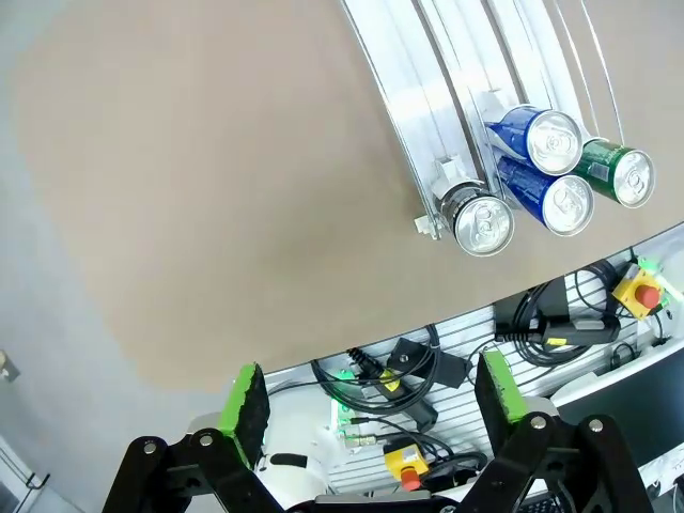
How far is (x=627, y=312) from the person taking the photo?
611 millimetres

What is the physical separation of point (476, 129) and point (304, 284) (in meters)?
0.27

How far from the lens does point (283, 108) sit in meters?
0.40

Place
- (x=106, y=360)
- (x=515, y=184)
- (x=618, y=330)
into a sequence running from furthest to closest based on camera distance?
1. (x=106, y=360)
2. (x=618, y=330)
3. (x=515, y=184)

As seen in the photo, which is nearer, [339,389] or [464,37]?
[464,37]

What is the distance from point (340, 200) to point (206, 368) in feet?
1.06

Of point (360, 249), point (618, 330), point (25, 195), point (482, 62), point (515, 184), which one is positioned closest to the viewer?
point (515, 184)

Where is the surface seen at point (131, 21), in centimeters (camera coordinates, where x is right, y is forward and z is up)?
(-25.4, 35.7, 29.1)

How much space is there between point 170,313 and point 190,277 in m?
0.07

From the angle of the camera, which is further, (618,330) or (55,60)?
(618,330)

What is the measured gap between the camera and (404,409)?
68.6 cm

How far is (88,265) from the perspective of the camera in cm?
49.1

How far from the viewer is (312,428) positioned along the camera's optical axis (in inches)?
24.62

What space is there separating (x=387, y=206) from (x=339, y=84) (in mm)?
146

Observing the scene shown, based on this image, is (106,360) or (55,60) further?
(106,360)

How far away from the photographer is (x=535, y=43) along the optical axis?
0.34m

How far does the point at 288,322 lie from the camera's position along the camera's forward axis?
0.50 meters

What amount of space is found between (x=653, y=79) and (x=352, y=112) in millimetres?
405

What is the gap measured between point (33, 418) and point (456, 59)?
338.2cm

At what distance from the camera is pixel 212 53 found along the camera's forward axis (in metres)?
0.37

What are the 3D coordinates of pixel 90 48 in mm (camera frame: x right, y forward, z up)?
(-323, 368, 274)

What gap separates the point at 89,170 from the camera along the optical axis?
1.422 feet

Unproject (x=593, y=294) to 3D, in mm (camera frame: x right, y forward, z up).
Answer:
(474, 618, -62)
